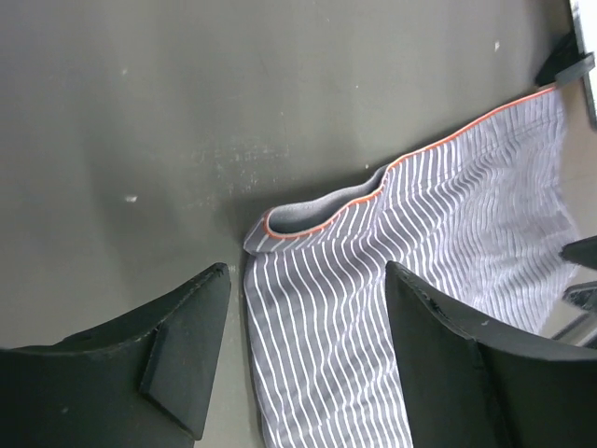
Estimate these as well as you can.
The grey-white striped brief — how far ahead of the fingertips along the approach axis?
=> About 10.9 cm
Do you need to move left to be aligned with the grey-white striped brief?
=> No
